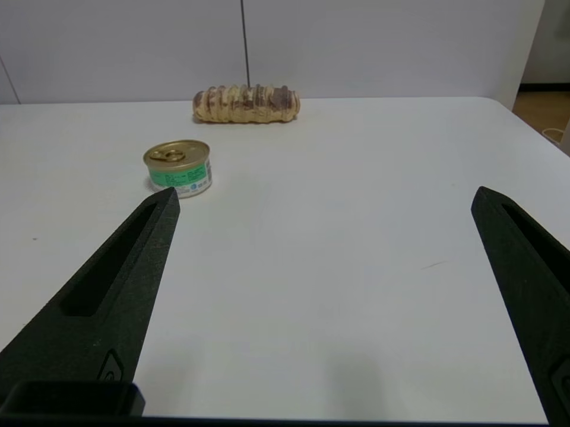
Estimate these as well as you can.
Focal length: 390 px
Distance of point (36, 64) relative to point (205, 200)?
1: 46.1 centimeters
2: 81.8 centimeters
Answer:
1
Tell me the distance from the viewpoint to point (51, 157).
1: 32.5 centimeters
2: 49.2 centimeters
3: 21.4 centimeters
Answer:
2
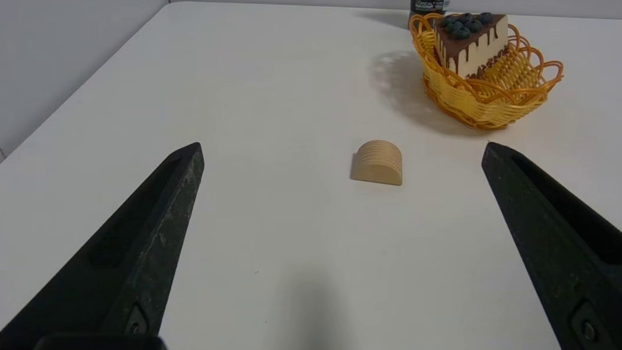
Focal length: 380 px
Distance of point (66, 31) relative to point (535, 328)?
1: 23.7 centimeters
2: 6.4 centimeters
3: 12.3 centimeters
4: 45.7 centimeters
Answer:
4
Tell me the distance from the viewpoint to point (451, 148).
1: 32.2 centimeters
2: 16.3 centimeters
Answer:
1
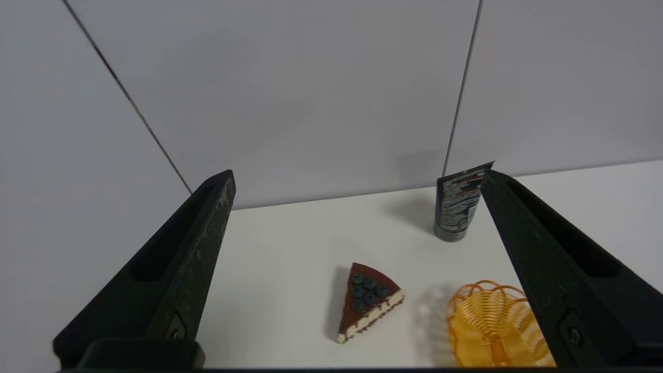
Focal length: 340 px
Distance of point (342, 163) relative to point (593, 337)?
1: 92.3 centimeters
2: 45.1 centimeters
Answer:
2
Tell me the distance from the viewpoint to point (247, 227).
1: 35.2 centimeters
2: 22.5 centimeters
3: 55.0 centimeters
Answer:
3
